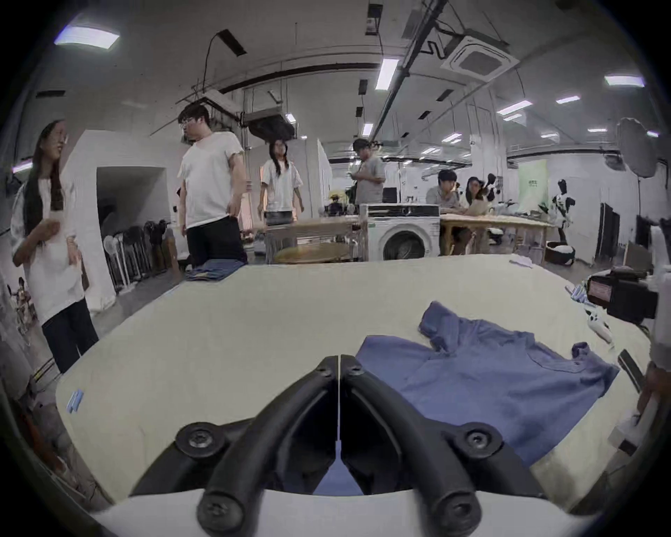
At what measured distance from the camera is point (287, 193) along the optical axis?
214.4 cm

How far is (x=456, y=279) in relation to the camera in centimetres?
70.7

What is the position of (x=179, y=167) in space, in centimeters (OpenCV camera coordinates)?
(-390.6, -252.9, 353.9)

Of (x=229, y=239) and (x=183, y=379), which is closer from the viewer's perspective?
(x=183, y=379)

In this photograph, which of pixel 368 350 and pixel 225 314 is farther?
pixel 225 314

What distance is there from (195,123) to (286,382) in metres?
1.630

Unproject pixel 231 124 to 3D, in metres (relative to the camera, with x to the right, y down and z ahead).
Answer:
(-3.067, -4.278, 4.333)

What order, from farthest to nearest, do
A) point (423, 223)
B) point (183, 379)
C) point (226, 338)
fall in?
1. point (423, 223)
2. point (226, 338)
3. point (183, 379)

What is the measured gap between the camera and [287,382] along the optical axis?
1.059 feet

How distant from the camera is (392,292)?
0.661 metres

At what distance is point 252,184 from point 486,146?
7767 mm

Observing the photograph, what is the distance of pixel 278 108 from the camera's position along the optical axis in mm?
3821

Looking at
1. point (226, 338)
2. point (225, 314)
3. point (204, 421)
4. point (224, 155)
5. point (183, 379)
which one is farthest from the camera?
point (224, 155)

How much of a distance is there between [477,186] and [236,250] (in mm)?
2743

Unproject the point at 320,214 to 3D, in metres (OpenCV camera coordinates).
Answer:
(-0.218, -0.805, 2.854)

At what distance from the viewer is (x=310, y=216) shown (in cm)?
616.6

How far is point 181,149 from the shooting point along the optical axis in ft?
11.450

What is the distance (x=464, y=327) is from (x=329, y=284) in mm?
501

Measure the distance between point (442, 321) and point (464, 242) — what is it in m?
2.148

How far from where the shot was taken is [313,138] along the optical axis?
5445 millimetres

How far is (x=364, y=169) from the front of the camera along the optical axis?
219.1 cm

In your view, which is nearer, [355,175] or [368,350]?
[368,350]

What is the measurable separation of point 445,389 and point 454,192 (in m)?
2.500
